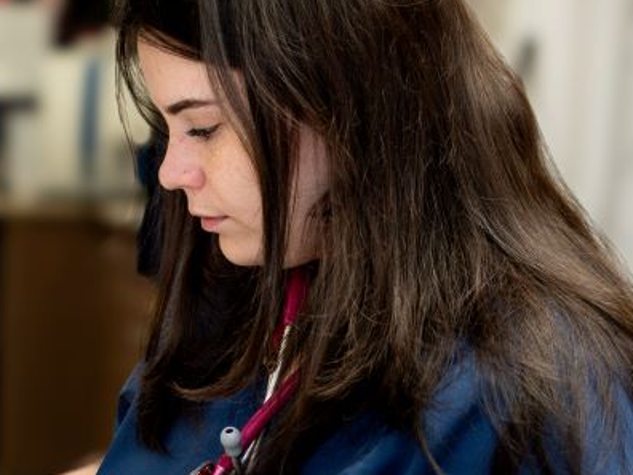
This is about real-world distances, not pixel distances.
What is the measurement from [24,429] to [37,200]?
0.71m

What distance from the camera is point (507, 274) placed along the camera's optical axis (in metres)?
1.38

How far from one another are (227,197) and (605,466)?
34cm

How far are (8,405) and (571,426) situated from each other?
192 inches

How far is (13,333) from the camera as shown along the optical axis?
5.95 m

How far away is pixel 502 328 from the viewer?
1.34 m

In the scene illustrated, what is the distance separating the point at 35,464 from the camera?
605cm

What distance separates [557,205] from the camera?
148 cm

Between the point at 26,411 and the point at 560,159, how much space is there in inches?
109

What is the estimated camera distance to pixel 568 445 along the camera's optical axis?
1.28 m

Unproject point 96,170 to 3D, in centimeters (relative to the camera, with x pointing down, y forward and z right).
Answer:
(-21, 602, -68)

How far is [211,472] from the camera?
142 centimetres

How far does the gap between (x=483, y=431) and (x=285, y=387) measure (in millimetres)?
184

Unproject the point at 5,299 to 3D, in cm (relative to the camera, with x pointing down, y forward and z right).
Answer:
(19, 598, -96)

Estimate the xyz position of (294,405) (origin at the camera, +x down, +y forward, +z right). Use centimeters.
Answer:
(12, 137, -2)

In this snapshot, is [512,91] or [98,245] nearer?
[512,91]

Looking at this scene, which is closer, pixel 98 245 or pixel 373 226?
pixel 373 226

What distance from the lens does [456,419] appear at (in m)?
1.30

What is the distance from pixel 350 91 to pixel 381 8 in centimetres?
6

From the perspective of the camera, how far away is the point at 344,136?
4.54 ft

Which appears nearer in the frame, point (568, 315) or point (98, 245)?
point (568, 315)
